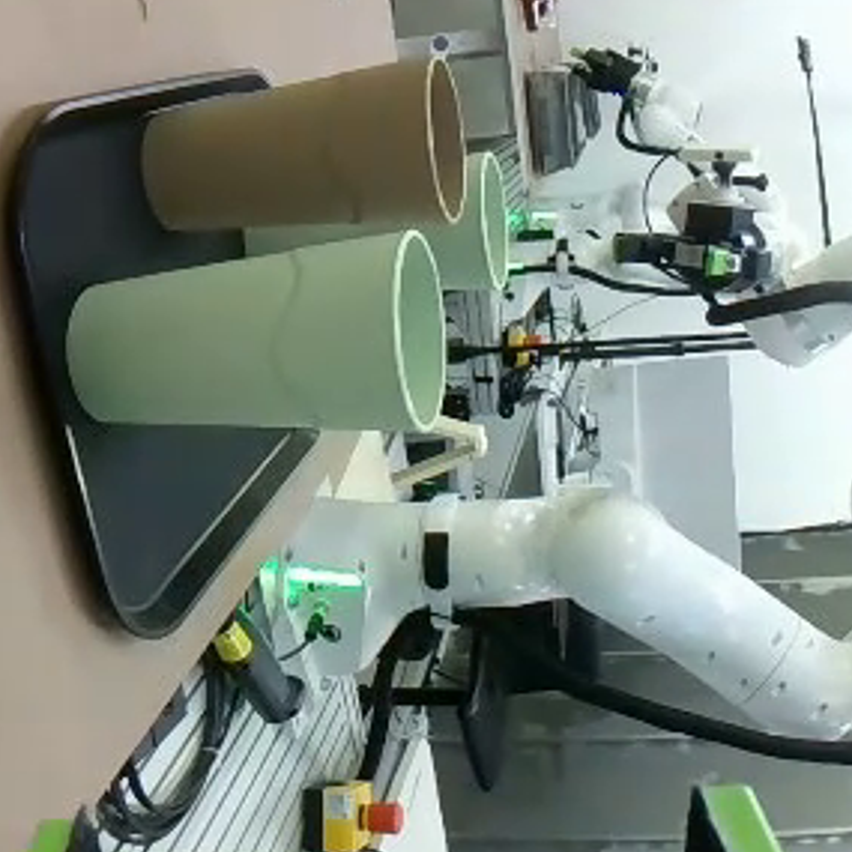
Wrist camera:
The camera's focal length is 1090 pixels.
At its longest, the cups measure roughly 16.6 centimeters.
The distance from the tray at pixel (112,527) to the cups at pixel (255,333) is 15.0 centimeters.
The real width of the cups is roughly 7.0 centimeters.
